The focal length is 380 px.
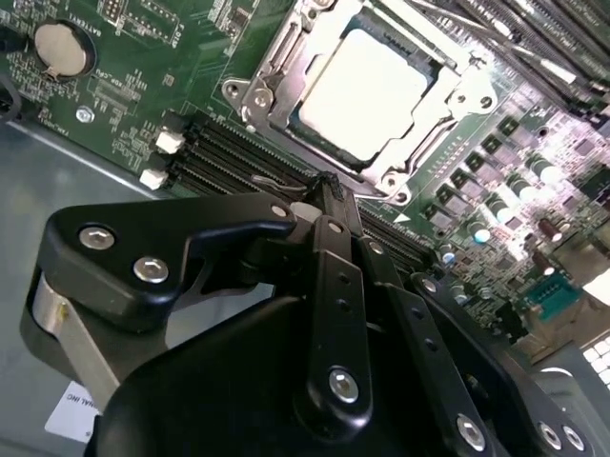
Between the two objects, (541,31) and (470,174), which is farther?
(470,174)

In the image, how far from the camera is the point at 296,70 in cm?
15.2

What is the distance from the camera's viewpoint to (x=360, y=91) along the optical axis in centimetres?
15.5

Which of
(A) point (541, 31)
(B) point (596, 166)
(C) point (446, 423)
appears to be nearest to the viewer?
(C) point (446, 423)

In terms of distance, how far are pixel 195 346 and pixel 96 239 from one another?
0.030 m

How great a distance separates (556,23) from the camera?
0.472ft

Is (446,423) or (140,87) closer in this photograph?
(446,423)

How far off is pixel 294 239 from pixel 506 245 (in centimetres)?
14.2

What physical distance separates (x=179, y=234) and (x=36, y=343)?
0.129ft

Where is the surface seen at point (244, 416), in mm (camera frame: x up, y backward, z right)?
(-31, -60, -10)

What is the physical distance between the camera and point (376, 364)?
0.277 ft

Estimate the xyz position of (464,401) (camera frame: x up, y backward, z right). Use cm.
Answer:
(-3.5, -7.4, 3.2)

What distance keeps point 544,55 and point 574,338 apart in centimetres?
14.4

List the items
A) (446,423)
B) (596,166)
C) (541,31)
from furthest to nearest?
(596,166) → (541,31) → (446,423)

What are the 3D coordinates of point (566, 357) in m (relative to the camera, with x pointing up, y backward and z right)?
(-0.069, -0.196, 0.138)

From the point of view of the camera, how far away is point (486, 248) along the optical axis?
0.204m

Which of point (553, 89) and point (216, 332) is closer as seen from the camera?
point (216, 332)

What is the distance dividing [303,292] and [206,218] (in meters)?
0.031

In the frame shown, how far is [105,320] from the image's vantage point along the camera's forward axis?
72 mm

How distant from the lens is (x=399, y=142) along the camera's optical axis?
0.167 meters

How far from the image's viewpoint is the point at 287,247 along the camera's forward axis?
111 mm

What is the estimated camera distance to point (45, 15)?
151 mm

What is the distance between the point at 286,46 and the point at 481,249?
14.5 cm
